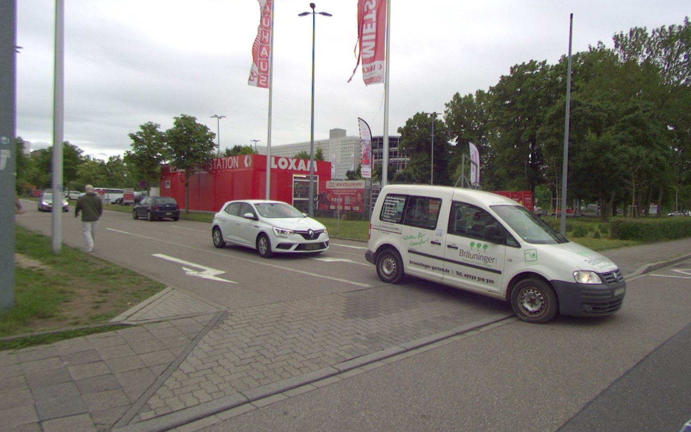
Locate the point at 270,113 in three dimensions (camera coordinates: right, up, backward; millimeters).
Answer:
(-3829, 5024, -22468)

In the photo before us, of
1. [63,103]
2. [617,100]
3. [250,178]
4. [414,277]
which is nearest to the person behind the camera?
[414,277]

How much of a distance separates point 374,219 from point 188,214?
25.2m

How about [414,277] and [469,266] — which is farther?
[414,277]

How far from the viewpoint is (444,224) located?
291 inches

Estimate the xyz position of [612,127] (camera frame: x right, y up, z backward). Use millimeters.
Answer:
(22405, 7192, -37249)

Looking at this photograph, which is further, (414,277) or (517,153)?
(517,153)

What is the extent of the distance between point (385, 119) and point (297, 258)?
24.2ft

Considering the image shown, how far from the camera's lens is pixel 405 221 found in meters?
8.07

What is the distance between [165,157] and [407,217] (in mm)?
31893

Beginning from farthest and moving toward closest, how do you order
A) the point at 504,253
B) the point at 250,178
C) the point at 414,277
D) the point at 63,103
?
the point at 250,178 → the point at 63,103 → the point at 414,277 → the point at 504,253

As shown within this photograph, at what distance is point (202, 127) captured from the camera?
3013 cm

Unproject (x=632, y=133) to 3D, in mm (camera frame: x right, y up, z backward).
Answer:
(23584, 6495, -36408)

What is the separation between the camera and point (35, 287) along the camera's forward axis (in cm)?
620

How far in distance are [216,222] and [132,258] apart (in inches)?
109

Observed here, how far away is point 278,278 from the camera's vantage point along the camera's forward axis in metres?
8.47

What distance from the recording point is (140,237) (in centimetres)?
1694

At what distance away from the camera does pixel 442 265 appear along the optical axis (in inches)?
290

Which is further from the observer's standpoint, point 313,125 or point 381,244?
point 313,125

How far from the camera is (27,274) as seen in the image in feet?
24.6

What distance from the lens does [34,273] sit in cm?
811

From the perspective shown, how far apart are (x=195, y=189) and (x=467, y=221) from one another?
2635cm

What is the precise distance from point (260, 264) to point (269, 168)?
12853 millimetres
